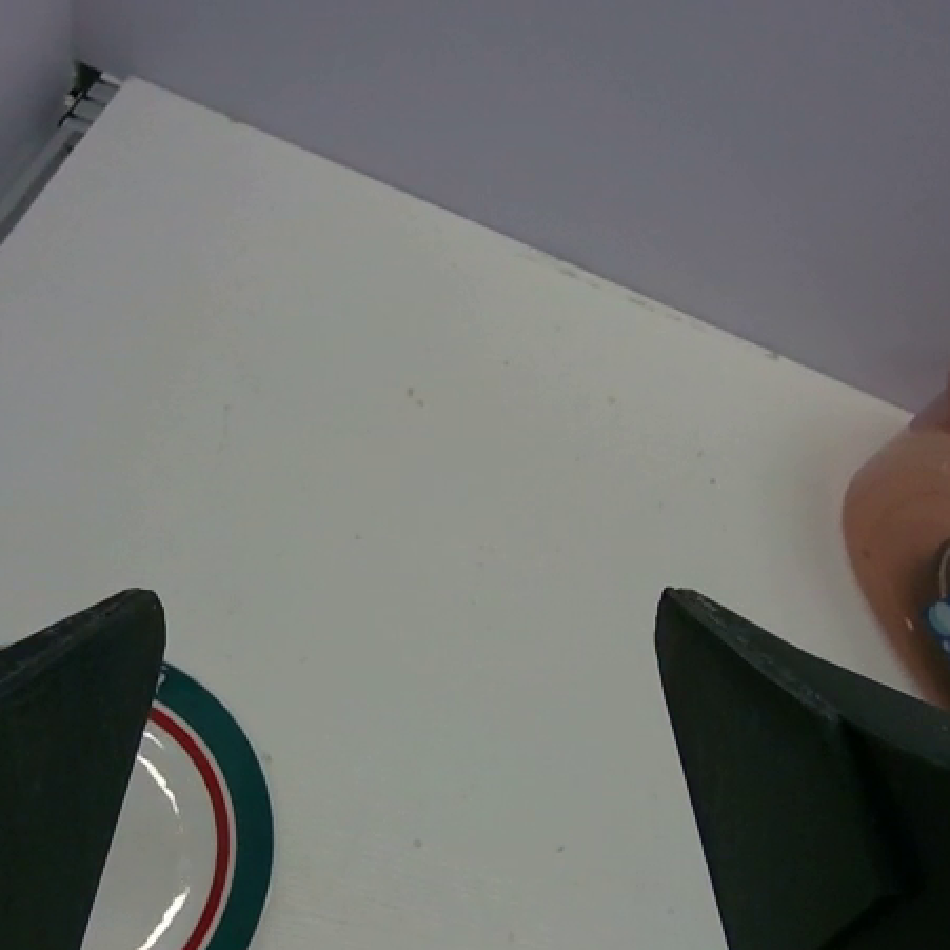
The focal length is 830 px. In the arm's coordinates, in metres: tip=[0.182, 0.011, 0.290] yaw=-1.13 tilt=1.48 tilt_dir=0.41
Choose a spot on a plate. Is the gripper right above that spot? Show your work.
Plate: at (177, 906)
Going straight down, the gripper lands at: (207, 884)
Gap right in the image ≈ -0.011 m
Gap up in the image ≈ -0.010 m
Image right, in the arm's axes = (cos(yaw), sin(yaw)) = (cos(-1.13), sin(-1.13)) = (0.427, -0.904)
Image up, in the arm's axes = (-sin(yaw), cos(yaw)) = (0.904, 0.427)
Move = gap right * image right + gap up * image up = -0.011 * (0.427, -0.904) + (-0.010) * (0.904, 0.427) = (-0.014, 0.006) m
Goal = tip + move = (0.182, 0.011) + (-0.014, 0.006) = (0.168, 0.017) m
Length of the move = sqrt((-0.014)^2 + 0.006^2) = 0.015 m
Lined up (within 0.02 m)? 0.015 < 0.02, so yes
